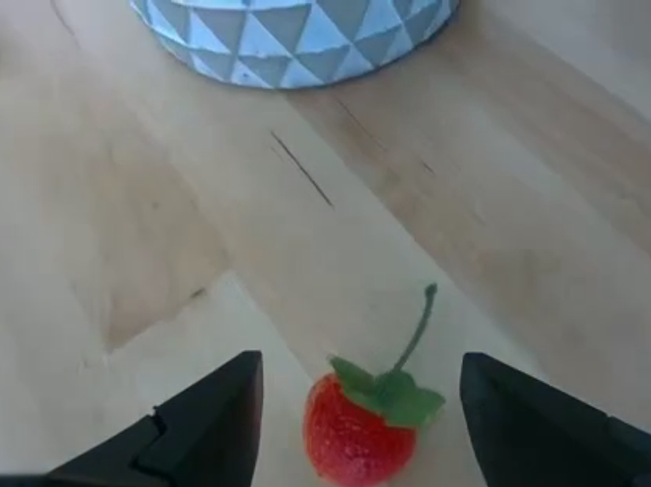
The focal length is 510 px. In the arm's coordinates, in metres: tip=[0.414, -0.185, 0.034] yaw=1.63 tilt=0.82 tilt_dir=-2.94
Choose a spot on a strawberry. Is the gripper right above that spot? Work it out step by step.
Strawberry: pixel (363, 428)
Going straight down, the gripper lands at: (367, 383)
Gap right in the image ≈ -0.001 m
Gap up in the image ≈ -0.011 m
Image right, in the arm's axes = (cos(yaw), sin(yaw)) = (cos(1.63), sin(1.63)) = (-0.059, 0.998)
Image up, in the arm's axes = (-sin(yaw), cos(yaw)) = (-0.998, -0.059)
Move = gap right * image right + gap up * image up = -0.001 * (-0.059, 0.998) + (-0.011) * (-0.998, -0.059) = (0.011, 0.000) m
Goal = tip + move = (0.414, -0.185) + (0.011, 0.000) = (0.425, -0.185) m
Distance to move = sqrt(0.011^2 + 0.000^2) = 0.011 m
Lined up (within 0.02 m)? 0.011 < 0.02, so yes
